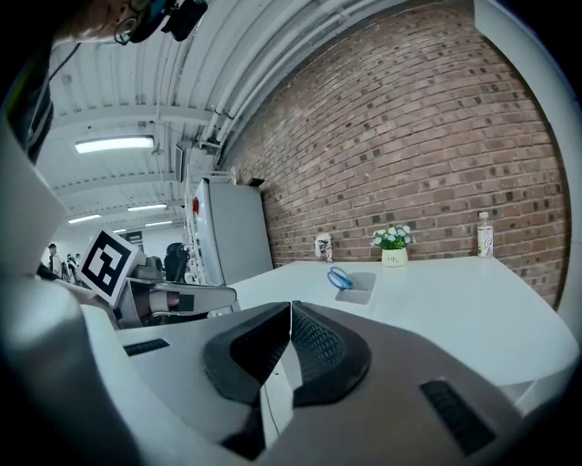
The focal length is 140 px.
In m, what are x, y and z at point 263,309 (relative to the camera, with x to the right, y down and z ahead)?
(-0.020, 0.053, 0.089)

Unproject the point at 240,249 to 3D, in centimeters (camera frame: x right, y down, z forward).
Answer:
(-42.1, 12.5, 108.4)

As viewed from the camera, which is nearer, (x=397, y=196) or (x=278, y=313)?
(x=278, y=313)

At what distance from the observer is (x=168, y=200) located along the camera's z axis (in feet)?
11.488

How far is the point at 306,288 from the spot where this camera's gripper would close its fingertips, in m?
0.487

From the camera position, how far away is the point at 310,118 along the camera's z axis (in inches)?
32.48

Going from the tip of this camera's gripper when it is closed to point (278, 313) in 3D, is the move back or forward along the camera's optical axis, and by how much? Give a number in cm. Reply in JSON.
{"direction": "back", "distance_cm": 1.8}

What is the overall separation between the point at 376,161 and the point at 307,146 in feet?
1.634

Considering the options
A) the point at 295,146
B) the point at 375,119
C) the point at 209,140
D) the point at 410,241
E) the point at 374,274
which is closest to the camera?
the point at 374,274

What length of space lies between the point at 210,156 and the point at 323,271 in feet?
8.254

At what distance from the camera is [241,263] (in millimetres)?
1075

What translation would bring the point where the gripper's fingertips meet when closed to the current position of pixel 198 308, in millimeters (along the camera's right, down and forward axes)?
(-99, 32, 22)

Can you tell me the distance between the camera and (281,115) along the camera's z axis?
1.014m

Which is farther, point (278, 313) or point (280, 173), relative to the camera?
point (280, 173)

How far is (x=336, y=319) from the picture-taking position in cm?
7.6

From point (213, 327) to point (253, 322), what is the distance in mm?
23

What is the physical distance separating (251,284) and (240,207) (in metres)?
0.686

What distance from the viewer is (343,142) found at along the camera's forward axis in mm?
705

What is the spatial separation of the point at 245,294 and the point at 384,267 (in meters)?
0.658

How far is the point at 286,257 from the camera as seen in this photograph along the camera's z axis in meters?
1.222

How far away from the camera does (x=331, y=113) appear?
2.324ft

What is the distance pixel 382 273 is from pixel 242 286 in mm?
696

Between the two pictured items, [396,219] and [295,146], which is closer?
[396,219]

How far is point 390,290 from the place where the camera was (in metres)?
0.369

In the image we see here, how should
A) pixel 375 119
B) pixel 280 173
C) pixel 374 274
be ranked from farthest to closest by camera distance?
pixel 280 173 > pixel 375 119 > pixel 374 274

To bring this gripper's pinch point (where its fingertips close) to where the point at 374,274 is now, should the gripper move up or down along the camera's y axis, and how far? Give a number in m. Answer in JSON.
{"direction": "down", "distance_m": 0.055}

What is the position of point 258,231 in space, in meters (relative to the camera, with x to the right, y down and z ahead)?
(-0.301, -0.026, 1.227)
